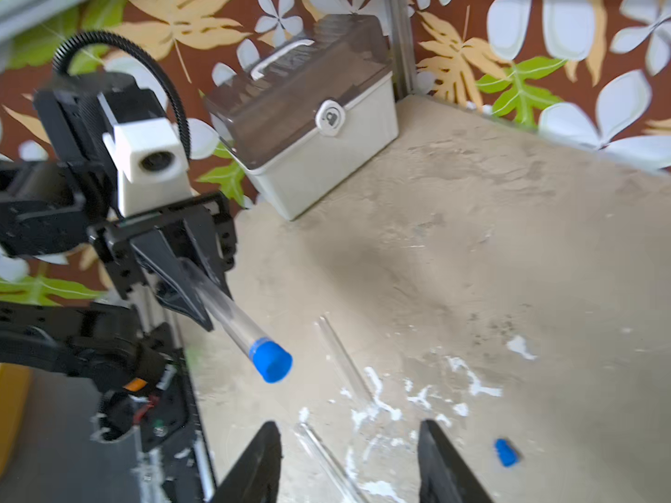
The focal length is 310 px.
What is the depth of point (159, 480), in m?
0.402
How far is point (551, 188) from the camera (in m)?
0.483
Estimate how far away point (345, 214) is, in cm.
59.2
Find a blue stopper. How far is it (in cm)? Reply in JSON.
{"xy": [272, 361], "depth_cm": 14.9}
